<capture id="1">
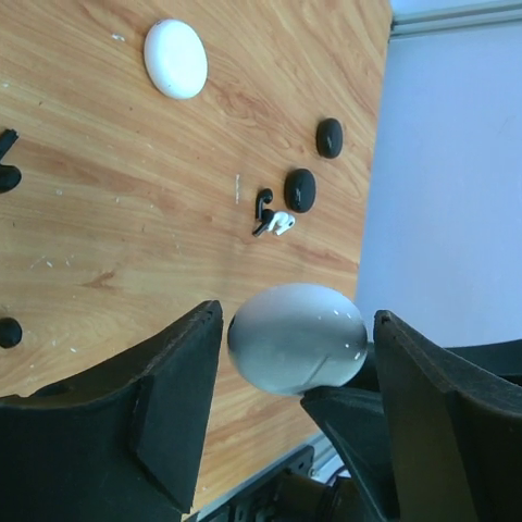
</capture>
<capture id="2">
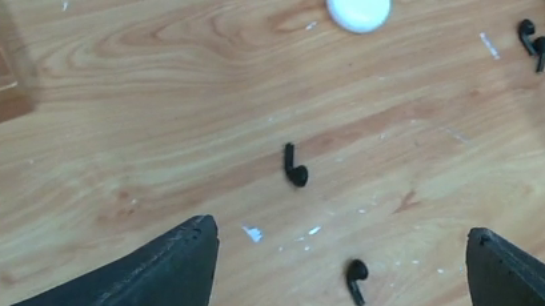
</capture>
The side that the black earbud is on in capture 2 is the right.
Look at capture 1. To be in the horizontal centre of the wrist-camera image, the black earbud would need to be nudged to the right.
